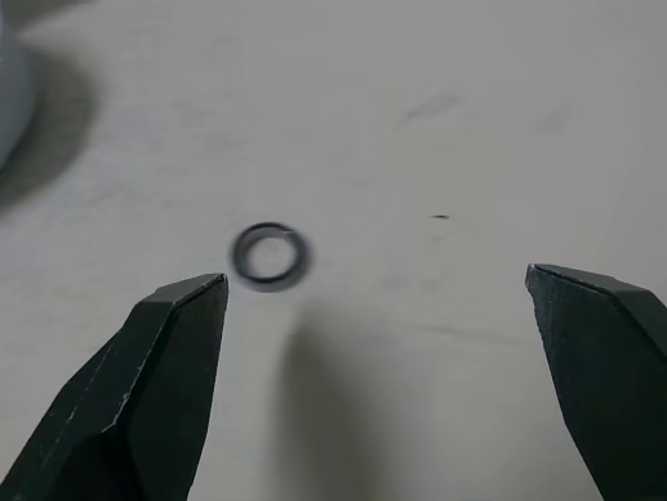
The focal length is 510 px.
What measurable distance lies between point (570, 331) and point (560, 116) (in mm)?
99

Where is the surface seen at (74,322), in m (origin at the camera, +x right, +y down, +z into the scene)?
(-0.067, 0.019, 0.129)

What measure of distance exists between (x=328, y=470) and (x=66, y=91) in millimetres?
149

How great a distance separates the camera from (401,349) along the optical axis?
0.409 ft

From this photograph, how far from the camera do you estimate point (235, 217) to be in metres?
0.144

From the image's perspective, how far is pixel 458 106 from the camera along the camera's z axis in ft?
0.538

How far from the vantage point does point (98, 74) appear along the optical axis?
172 mm

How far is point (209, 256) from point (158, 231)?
1.8 centimetres

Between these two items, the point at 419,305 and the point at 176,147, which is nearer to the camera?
the point at 419,305

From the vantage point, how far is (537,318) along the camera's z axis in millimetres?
99

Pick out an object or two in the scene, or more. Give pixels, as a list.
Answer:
- tiny dark ring [270,257]

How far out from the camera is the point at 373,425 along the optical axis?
0.116 metres

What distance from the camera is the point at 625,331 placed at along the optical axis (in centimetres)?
7.4

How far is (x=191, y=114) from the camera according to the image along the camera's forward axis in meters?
0.163

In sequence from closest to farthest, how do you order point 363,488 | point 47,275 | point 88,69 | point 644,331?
point 644,331 → point 363,488 → point 47,275 → point 88,69

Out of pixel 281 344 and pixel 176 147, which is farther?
pixel 176 147

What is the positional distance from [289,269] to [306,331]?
1.8cm

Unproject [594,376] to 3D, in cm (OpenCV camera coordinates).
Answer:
(4.1, 2.0, 8.0)
